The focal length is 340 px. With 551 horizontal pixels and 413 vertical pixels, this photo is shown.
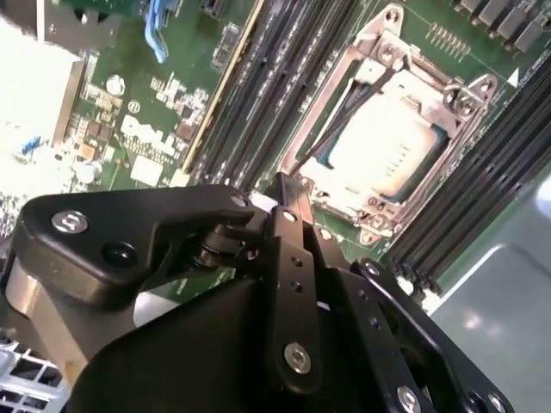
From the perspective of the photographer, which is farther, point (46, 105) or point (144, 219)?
point (46, 105)

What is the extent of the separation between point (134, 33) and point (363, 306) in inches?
5.50

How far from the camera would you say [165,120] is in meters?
0.159

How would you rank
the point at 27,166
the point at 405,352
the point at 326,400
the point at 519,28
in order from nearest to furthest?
the point at 326,400 → the point at 405,352 → the point at 519,28 → the point at 27,166

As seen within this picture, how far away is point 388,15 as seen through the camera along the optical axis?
0.142 m

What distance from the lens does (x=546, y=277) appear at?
16.0cm

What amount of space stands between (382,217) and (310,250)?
0.261ft

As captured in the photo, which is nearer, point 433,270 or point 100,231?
point 100,231

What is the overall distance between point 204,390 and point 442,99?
0.504 feet

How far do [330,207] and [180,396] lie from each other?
134 millimetres

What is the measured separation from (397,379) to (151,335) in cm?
4.9

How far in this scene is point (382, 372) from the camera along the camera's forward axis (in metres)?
0.068

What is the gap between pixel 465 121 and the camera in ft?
0.524

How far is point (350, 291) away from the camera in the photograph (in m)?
0.090

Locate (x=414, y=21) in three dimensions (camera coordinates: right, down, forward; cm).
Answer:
(5.9, -7.9, 14.3)

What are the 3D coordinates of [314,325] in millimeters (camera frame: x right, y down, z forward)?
(8, 26, 73)

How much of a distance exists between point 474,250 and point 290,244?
0.149 metres

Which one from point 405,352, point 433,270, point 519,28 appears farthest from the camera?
point 433,270

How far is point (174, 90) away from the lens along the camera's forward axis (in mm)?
153

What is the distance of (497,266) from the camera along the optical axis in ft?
0.607

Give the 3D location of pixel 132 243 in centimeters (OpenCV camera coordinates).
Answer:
(-3.0, 0.8, 7.1)

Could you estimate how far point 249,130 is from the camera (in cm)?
16.1

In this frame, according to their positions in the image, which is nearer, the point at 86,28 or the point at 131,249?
the point at 131,249
